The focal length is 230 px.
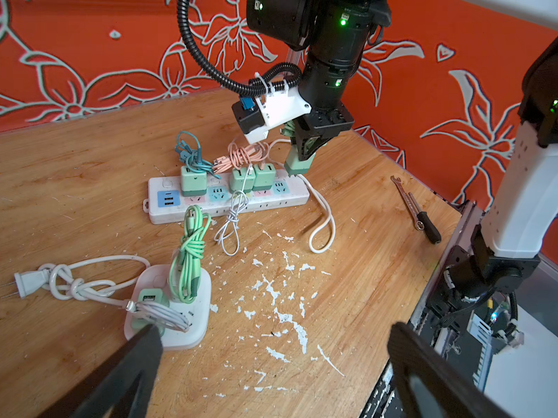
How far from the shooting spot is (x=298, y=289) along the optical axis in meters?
0.40

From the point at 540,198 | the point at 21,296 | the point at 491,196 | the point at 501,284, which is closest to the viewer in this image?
the point at 21,296

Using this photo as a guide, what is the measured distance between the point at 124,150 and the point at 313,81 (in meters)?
0.41

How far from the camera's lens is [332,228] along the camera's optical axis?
0.49m

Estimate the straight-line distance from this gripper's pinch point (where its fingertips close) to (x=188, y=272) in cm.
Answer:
18.9

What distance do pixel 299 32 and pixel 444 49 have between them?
0.56m

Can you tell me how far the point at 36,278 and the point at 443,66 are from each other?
0.90 metres

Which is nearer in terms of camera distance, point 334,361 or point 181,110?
point 334,361

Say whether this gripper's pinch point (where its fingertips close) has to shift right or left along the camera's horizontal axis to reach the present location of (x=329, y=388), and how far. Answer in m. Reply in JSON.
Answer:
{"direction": "right", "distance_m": 0.071}

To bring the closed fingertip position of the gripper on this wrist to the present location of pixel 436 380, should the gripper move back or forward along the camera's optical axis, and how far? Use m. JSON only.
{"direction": "back", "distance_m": 0.025}

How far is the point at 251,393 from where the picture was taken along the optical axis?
0.31m

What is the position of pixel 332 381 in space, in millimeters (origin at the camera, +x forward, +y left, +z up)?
(338, -75, -225)

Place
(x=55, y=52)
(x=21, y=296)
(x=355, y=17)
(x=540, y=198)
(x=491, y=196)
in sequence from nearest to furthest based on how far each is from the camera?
(x=355, y=17) < (x=21, y=296) < (x=540, y=198) < (x=55, y=52) < (x=491, y=196)

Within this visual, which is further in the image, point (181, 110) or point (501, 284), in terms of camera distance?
point (181, 110)

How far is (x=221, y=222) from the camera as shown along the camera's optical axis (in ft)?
1.44

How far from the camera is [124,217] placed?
1.295ft

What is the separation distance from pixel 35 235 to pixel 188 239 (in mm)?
278

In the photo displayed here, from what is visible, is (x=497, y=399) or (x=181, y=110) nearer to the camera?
(x=497, y=399)

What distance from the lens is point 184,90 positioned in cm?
65.8

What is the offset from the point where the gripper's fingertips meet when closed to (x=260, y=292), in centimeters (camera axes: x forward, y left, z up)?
(28.6, 2.8, -7.6)

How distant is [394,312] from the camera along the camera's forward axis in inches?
16.58

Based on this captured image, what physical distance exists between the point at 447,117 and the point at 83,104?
0.91 metres

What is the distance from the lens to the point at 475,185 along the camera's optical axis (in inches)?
26.24

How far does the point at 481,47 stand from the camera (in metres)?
0.54

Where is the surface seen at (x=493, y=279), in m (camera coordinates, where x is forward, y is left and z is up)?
(0.380, -0.337, -0.104)

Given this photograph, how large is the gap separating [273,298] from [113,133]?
1.521ft

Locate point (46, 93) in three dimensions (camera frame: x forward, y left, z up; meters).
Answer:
(0.454, 0.465, 0.216)
